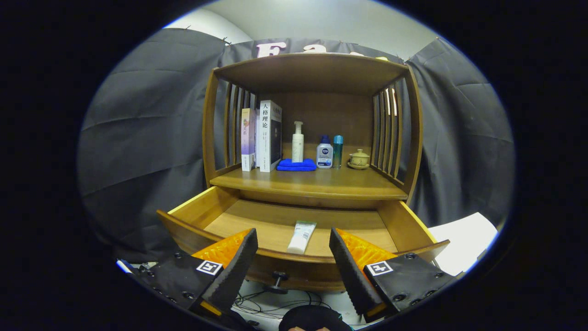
What's the spatial distance between the spot at pixel 274,150 and the white pump bottle at pixel 298,142, in millimetres?
About 96 mm
What's the spatial distance between the white tube at pixel 301,236 and the countertop at pixel 312,183, in millimetres?
About 157 mm
Q: distance between the spot at pixel 277,259 and the lidded cup at pixel 359,159, in millimetres?
About 491 mm
Range to the folded blue cloth at pixel 296,165, in millimetres?
About 509 mm
Find the depth of the white tube at pixel 301,236. Answer in millimetres.
About 298 mm
If I drew a straight line from the spot at pixel 364,161 to the folded blue cloth at pixel 296,165, how long would it be, in millimetres?
About 259 mm
